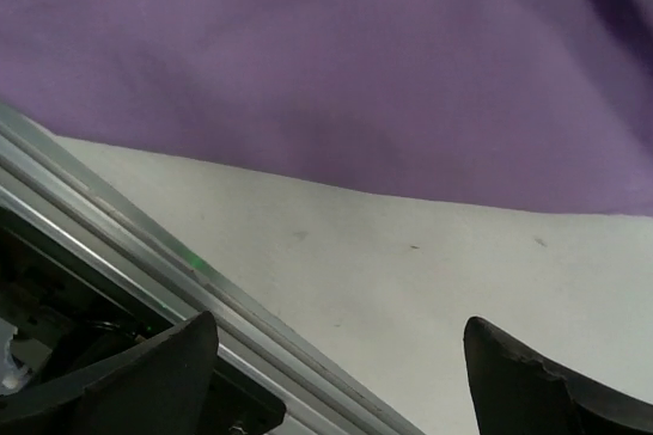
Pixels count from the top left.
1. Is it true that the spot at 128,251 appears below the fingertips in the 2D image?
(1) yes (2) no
2
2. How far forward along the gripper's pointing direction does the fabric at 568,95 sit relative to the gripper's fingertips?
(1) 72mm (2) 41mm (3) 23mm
1
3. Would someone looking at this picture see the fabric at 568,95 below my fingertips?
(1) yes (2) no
2
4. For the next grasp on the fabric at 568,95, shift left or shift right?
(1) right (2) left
1
